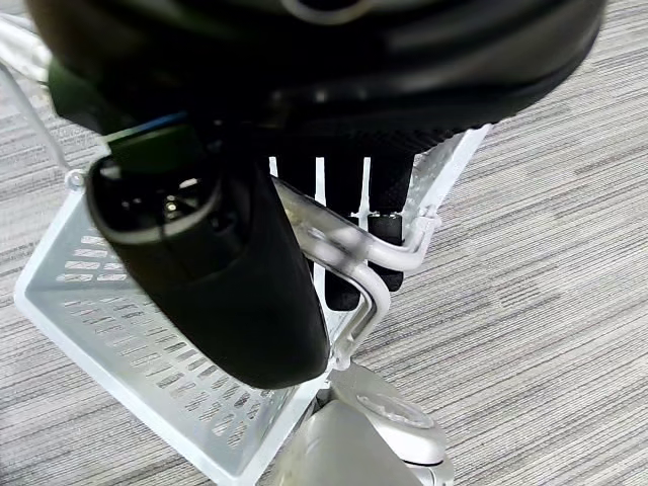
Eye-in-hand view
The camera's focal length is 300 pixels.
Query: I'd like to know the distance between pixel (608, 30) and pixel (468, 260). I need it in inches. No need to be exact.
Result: about 30 inches
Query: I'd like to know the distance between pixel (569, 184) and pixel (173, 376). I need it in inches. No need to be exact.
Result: about 32 inches
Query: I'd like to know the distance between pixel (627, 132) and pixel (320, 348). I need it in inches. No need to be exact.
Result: about 39 inches
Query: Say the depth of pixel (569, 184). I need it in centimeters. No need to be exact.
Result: about 66 centimeters
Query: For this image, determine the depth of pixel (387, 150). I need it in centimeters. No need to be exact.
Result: about 8 centimeters
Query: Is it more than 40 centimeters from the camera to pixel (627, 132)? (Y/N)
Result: Y
